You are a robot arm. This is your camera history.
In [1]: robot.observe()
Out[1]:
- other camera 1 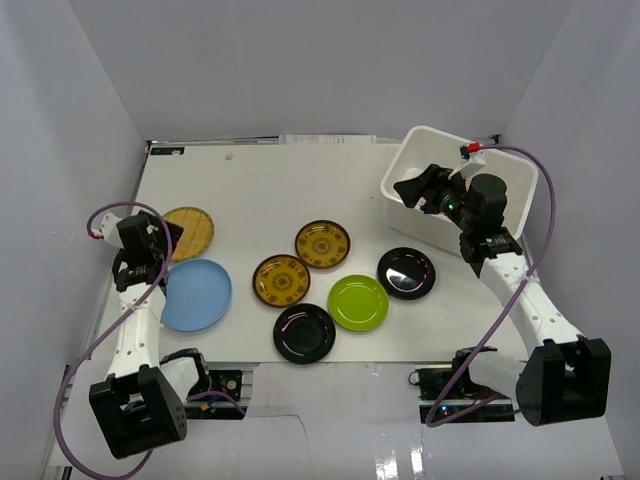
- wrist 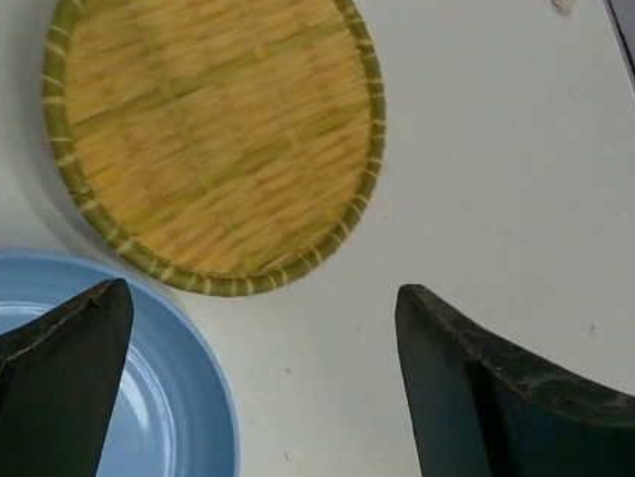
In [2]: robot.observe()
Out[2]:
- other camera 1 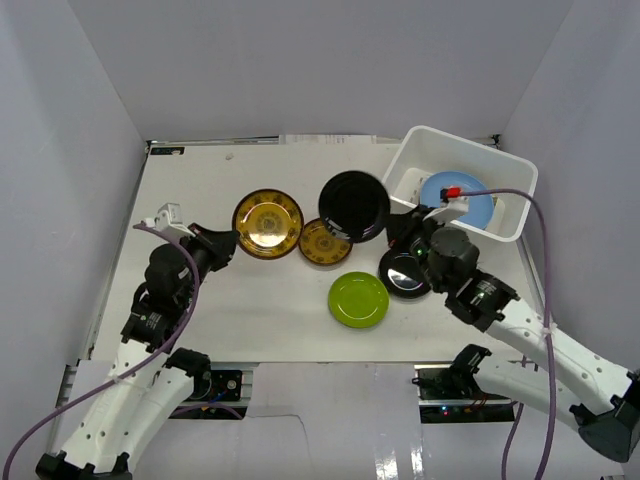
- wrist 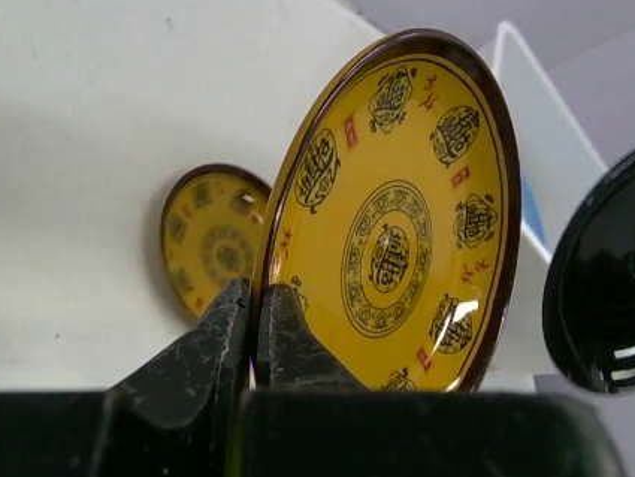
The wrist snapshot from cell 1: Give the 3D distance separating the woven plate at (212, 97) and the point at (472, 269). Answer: Around 8.8 in.
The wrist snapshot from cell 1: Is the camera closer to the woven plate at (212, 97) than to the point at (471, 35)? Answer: Yes.
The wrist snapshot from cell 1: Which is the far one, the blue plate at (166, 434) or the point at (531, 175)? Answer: The more distant is the point at (531, 175).
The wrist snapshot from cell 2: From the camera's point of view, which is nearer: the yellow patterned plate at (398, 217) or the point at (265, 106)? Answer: The nearer one is the yellow patterned plate at (398, 217).
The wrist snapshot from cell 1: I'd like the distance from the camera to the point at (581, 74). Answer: It's 18.9 in away.
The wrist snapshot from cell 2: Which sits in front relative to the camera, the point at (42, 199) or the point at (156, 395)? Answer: Pretty sure it's the point at (156, 395).
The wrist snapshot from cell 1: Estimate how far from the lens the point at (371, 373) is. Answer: It's roughly 14.1 in from the lens.
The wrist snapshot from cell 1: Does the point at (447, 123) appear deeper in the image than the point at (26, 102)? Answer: Yes.
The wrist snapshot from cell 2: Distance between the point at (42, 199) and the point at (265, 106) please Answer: approx 10.0 in
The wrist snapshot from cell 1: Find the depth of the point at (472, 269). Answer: I'd estimate 16.2 in.
